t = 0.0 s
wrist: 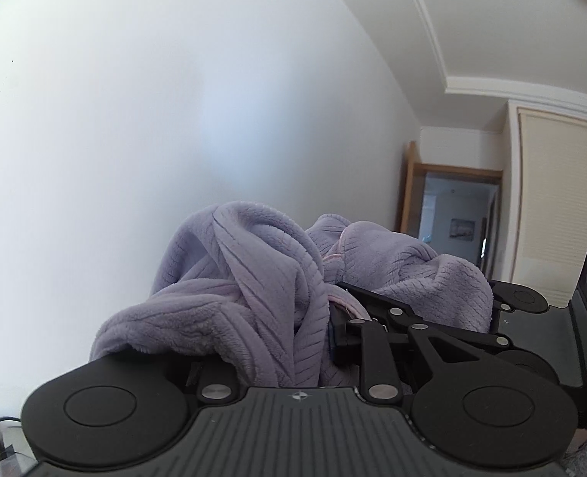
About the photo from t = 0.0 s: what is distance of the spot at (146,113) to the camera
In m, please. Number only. 0.522
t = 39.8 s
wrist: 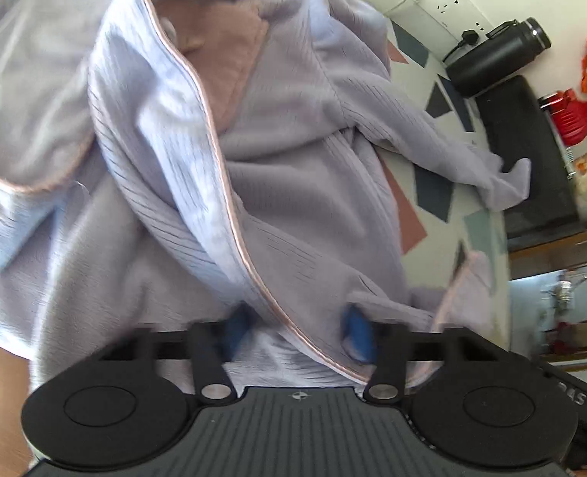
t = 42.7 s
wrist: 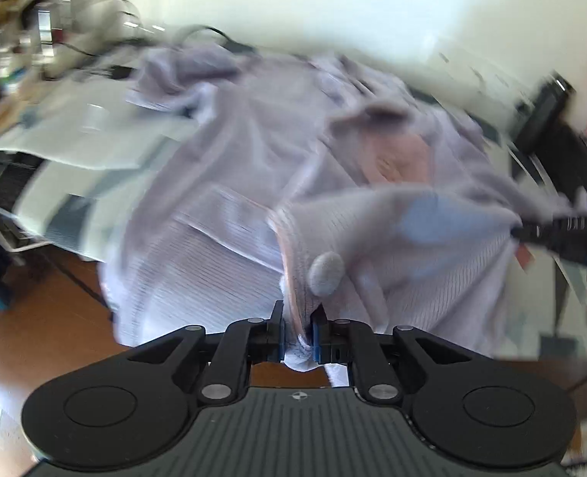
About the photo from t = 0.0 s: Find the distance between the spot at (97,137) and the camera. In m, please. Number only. 0.446
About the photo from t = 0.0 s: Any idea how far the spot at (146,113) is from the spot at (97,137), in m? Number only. 0.125
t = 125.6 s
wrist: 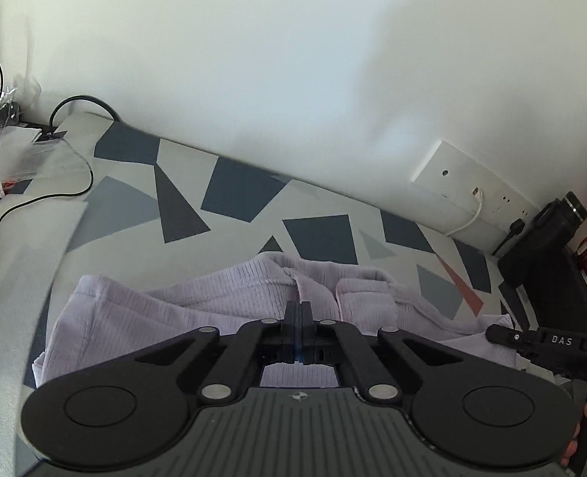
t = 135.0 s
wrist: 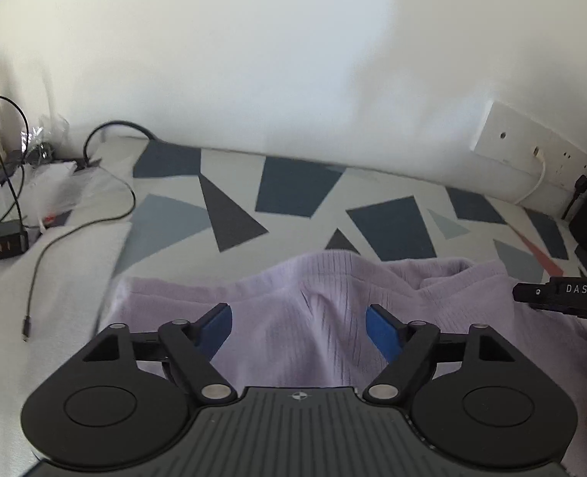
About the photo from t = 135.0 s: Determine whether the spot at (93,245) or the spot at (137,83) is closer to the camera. spot at (93,245)
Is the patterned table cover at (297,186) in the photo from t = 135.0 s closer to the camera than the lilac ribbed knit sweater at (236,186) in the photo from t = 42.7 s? nope
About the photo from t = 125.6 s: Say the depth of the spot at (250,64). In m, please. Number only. 0.314
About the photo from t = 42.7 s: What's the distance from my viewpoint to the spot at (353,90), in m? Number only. 0.419
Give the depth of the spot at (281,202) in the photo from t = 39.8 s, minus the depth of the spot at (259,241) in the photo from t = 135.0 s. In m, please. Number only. -0.094
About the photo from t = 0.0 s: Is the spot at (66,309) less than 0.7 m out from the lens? yep
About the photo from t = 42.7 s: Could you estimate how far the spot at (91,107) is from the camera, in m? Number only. 0.345
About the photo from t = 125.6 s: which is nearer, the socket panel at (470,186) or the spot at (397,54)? spot at (397,54)
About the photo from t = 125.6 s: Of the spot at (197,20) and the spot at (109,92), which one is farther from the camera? spot at (109,92)
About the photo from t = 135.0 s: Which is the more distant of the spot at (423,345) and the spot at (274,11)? spot at (274,11)
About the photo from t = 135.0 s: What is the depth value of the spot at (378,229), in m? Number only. 0.310
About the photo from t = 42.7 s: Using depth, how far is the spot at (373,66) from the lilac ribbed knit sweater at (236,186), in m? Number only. 0.519
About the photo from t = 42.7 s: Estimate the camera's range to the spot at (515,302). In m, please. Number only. 0.282
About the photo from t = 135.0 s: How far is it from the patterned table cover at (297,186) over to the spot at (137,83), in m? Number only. 0.278
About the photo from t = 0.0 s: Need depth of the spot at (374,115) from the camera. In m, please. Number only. 1.421
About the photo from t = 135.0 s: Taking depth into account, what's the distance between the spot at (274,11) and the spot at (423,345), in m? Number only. 0.351
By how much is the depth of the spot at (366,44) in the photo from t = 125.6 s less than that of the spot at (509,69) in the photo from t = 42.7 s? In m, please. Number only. 0.159
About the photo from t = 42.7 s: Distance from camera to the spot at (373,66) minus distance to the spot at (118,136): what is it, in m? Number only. 0.244
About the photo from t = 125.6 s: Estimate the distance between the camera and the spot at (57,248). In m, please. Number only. 0.217
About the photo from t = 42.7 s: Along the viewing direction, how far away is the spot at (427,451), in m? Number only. 0.038
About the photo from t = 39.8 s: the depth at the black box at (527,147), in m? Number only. 0.397
